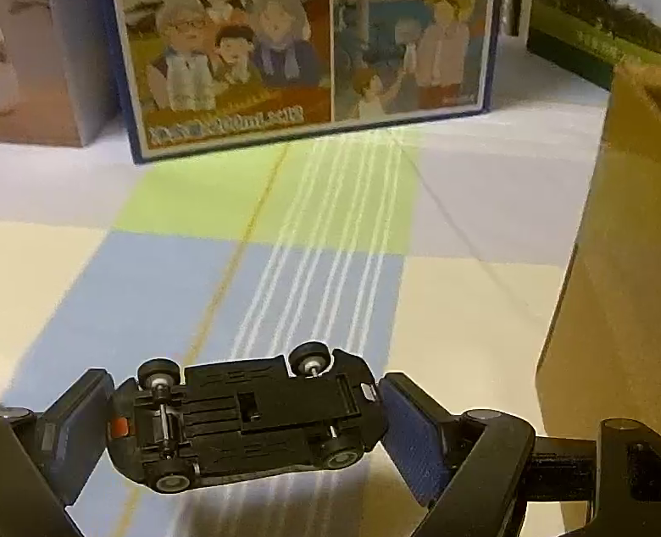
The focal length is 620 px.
The point at (408, 384) — depth (m)? Just the number.
0.128
I'm trying to tell which is farther from the camera, the point at (660, 249) or the point at (550, 401).
point at (550, 401)
distance from camera to the point at (414, 377) (m)? Just the number.
0.238
Could you estimate how far the point at (8, 518) is from the camera (m)? Just the number.
0.063
Depth estimate for the point at (79, 304), please. Report lengths in m. Just the number.
0.263
